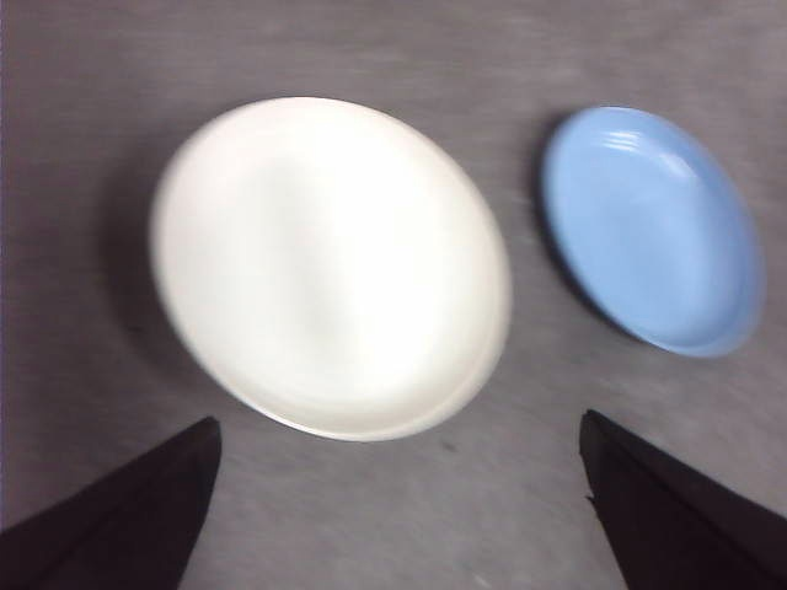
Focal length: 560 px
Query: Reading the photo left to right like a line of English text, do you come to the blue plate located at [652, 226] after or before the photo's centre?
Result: After.
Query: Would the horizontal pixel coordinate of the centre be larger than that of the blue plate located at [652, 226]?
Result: No.
